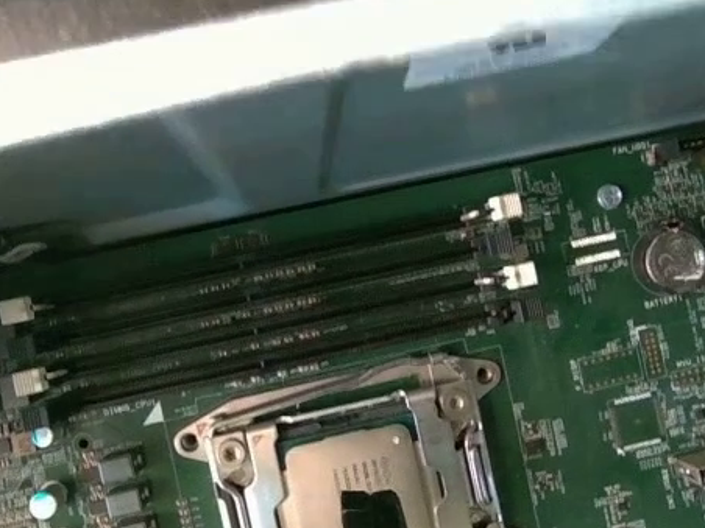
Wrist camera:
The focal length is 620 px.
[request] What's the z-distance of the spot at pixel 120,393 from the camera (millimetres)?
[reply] That's 185 mm.
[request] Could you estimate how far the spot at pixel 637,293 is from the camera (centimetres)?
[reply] I'd say 19.9 cm.
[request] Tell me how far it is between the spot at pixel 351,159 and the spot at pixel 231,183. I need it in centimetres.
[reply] I'd say 2.9 cm.
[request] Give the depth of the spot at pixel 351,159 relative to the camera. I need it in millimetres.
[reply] About 143 mm from the camera.
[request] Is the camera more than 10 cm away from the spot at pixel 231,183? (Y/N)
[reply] Y.
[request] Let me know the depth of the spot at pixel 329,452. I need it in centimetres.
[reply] That's 18.1 cm.
